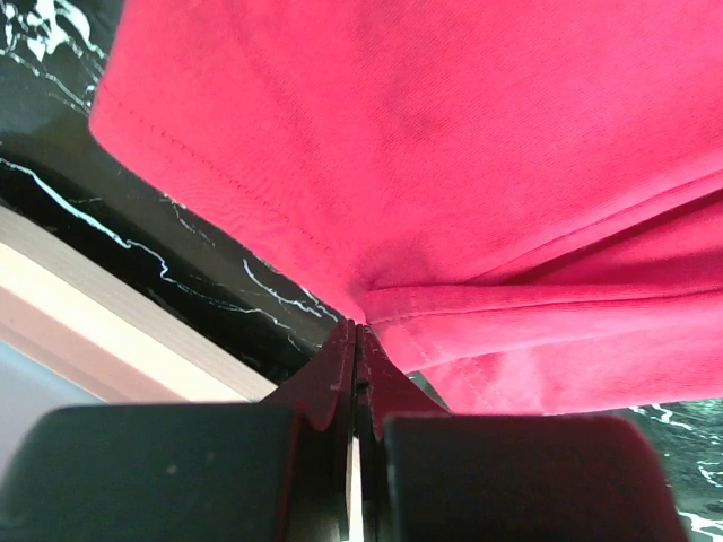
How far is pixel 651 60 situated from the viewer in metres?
0.09

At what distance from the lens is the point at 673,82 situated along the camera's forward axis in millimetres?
88

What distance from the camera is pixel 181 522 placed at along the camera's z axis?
0.03 m

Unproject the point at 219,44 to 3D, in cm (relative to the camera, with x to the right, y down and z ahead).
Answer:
(-3.8, -6.1, 11.5)

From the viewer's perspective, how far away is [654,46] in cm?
8.4

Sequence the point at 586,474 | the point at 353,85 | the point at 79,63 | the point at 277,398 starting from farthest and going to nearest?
the point at 79,63, the point at 353,85, the point at 277,398, the point at 586,474

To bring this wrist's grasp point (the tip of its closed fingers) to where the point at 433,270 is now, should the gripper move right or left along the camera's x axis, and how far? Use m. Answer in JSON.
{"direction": "right", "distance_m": 0.024}

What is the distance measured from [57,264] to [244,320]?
3.35 inches

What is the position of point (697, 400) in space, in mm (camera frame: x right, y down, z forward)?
(108, 40, 141)

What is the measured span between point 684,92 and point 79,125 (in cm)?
18.1

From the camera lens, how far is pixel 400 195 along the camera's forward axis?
129 millimetres

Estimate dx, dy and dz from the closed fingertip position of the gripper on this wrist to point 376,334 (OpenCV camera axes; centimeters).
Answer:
(0.7, 0.2, 0.8)

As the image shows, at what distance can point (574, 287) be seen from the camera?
125 mm

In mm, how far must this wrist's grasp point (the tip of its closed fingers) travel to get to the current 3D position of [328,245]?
31

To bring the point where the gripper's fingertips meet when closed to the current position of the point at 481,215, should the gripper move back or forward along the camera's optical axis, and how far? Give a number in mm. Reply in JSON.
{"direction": "back", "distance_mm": 26}

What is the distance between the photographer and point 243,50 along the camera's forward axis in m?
0.11

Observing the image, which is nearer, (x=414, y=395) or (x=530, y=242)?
(x=414, y=395)

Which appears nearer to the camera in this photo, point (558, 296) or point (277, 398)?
point (277, 398)

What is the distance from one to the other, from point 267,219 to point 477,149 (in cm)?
7.4

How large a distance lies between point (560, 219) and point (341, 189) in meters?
0.06

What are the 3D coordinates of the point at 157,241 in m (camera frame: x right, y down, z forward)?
(-0.091, -0.015, 0.195)

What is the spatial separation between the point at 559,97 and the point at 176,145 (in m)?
0.11

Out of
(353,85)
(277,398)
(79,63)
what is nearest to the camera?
(277,398)

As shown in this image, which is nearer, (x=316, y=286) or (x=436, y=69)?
(x=436, y=69)

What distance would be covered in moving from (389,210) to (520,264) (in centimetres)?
4.2

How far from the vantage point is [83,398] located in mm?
336

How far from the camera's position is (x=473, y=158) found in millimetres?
113
